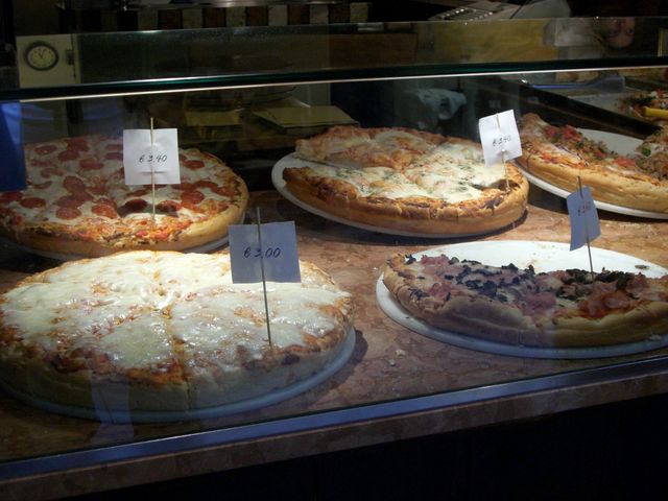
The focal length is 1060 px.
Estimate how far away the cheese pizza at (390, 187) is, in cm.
163.6
